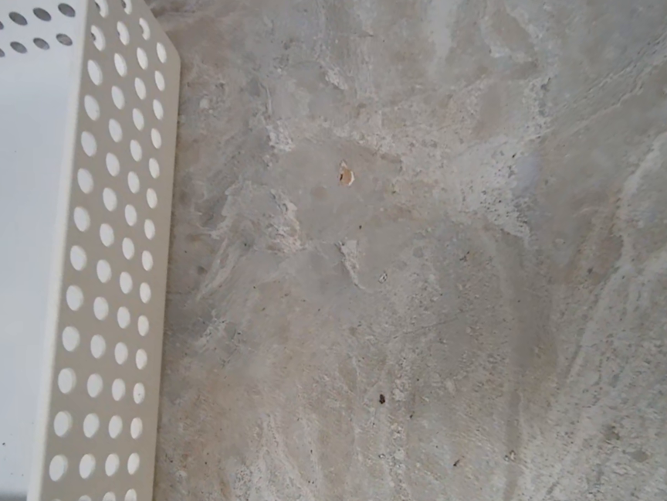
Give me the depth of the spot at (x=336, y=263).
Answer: 26 cm
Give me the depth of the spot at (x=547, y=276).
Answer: 23 cm
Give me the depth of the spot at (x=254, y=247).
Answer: 28 cm
